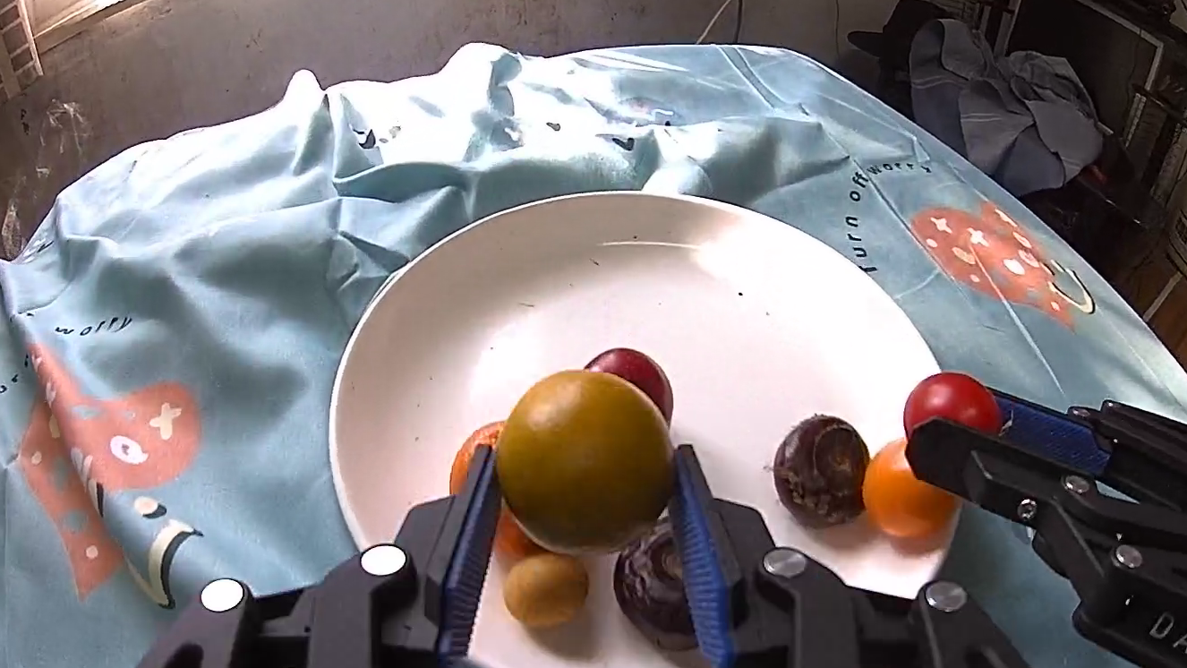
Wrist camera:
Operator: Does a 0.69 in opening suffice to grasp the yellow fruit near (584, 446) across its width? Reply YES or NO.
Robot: NO.
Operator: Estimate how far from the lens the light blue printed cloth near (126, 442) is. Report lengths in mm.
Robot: Roughly 174 mm.
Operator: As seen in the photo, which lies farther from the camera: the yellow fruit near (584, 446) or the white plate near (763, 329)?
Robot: The white plate.
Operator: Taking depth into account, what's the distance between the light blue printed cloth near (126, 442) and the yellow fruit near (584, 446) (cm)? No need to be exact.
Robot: Roughly 21 cm.
